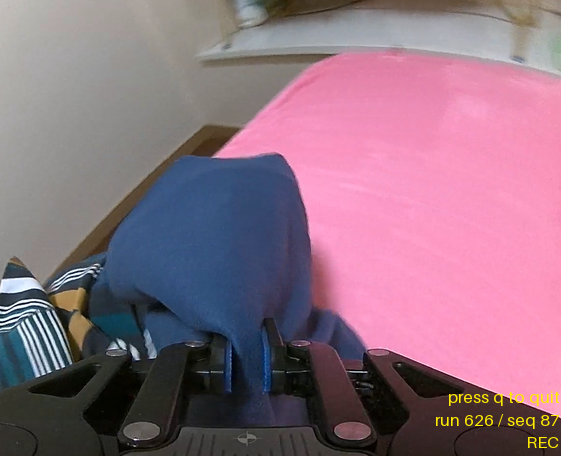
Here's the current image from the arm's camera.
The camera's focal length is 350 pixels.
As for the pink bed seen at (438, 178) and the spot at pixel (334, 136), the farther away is the spot at pixel (334, 136).
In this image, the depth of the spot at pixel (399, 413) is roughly 64 mm.
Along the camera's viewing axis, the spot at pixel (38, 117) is 1130 mm out.
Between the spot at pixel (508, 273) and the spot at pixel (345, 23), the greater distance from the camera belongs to the spot at pixel (345, 23).
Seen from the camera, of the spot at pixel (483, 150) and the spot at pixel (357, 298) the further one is the spot at pixel (483, 150).
